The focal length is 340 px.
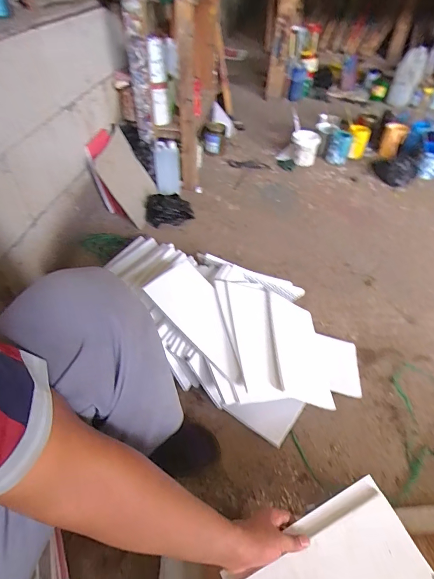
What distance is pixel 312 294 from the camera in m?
1.102

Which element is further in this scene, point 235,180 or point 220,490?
point 235,180

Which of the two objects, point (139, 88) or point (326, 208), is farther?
point (326, 208)

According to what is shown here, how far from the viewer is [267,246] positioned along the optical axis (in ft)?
4.011

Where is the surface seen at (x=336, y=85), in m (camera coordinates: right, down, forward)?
(0.759, -1.297, 2.154)

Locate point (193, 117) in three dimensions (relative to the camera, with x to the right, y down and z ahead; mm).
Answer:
(-82, -602, 1185)

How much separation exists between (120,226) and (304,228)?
67.8 cm

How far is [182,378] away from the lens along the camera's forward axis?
82.2 centimetres

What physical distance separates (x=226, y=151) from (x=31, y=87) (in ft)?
3.324

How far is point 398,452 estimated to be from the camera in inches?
30.02

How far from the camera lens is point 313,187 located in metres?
1.494

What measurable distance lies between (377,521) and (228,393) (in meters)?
0.335

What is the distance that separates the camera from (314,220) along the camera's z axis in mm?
1311

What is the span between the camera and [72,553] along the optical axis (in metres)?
0.599

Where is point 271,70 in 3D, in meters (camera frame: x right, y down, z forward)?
(0.320, -1.281, 1.982)

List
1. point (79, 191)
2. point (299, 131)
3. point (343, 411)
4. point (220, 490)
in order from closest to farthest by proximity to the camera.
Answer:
1. point (220, 490)
2. point (343, 411)
3. point (79, 191)
4. point (299, 131)

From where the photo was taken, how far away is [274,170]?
1.534m

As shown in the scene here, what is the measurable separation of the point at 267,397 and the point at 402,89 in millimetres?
1990

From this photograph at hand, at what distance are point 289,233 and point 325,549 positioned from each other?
3.151 feet

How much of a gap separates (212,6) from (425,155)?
3.480 feet

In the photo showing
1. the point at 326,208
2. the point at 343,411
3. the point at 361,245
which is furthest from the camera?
the point at 326,208

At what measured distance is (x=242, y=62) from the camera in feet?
7.895

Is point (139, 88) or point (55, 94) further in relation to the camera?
point (139, 88)
